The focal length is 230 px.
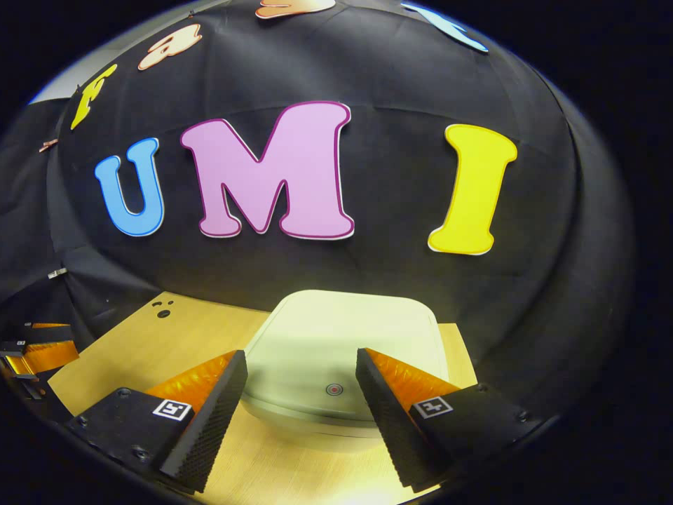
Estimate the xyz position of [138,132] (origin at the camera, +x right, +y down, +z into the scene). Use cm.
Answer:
(-46.8, -35.7, 31.2)

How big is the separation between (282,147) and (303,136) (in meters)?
0.044

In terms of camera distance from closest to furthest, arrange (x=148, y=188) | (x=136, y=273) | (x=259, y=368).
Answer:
(x=259, y=368)
(x=148, y=188)
(x=136, y=273)

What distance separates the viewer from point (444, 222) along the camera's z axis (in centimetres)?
39.6

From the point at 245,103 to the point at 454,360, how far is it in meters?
0.762

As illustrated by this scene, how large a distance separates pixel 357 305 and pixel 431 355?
121mm

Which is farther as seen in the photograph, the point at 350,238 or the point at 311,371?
the point at 350,238

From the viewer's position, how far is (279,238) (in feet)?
1.504

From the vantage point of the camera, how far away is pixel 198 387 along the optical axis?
0.077 m

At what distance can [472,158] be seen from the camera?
316mm

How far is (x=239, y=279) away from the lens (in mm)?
566

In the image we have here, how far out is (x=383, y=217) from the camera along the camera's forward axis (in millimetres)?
408

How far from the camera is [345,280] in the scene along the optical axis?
1.672 ft

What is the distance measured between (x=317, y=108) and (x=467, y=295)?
560mm

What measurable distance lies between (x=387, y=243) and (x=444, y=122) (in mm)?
291

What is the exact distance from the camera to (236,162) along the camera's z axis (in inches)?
14.42

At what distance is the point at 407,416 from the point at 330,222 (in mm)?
385

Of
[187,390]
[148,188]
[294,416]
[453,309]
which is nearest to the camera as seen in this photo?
[187,390]

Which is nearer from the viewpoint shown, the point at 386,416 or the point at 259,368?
the point at 386,416

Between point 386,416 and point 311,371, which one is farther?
point 311,371

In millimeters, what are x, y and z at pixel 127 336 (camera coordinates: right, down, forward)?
(-662, 312, 441)

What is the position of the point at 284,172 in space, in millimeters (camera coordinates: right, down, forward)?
(-89, -164, 375)

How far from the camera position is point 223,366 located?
10.6cm
